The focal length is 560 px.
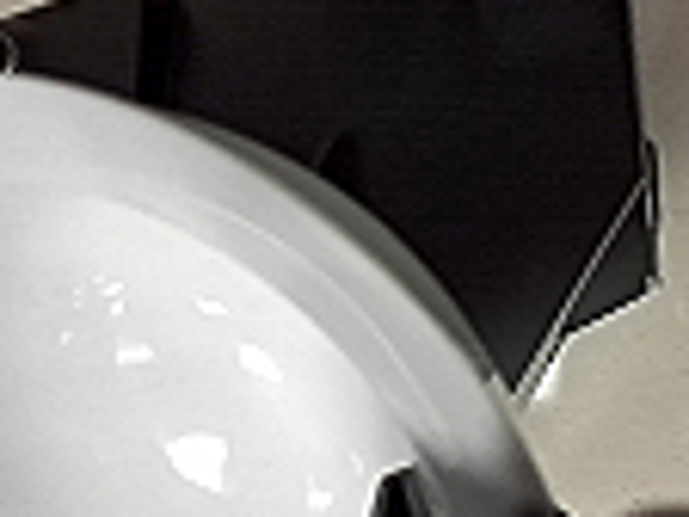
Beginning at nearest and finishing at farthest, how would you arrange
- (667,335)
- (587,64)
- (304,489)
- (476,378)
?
(476,378) → (304,489) → (587,64) → (667,335)

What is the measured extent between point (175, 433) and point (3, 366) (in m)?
0.055

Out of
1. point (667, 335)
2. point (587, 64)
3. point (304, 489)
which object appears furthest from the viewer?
point (667, 335)

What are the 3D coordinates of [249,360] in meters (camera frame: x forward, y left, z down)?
(0.160, 0.027, 0.029)

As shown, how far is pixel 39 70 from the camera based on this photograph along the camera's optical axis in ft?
1.842

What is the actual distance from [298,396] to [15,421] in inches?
3.49

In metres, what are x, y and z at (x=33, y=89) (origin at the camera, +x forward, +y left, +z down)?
(0.125, 0.068, -0.037)

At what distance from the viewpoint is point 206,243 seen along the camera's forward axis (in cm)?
13.5

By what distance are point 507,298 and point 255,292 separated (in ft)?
0.840

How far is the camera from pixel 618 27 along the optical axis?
0.372 m

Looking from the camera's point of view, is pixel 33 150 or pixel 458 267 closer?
pixel 33 150

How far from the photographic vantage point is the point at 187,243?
0.151 m

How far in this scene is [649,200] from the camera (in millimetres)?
358

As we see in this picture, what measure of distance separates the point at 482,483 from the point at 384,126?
1.105 ft

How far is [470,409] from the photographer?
0.116 m

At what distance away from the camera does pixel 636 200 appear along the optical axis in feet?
1.169

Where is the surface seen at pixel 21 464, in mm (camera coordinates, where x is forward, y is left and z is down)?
(174, 98, 63)

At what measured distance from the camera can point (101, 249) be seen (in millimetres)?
155

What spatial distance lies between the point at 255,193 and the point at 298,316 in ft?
0.142

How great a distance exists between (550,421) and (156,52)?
0.595m

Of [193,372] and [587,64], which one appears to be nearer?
[193,372]

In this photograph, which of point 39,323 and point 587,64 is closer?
point 39,323

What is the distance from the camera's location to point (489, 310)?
372 mm
